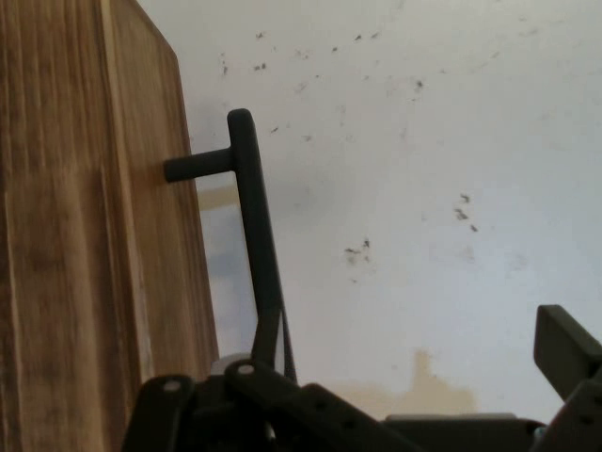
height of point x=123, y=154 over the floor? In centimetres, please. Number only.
12.2

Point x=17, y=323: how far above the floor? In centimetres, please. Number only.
13.9

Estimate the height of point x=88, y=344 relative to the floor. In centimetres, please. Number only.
13.8

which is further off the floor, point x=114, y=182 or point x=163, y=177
point x=114, y=182

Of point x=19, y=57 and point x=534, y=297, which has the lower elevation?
point x=534, y=297

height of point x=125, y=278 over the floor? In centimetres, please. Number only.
12.8

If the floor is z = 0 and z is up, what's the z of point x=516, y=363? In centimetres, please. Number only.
0.0

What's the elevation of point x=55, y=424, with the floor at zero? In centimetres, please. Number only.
13.9

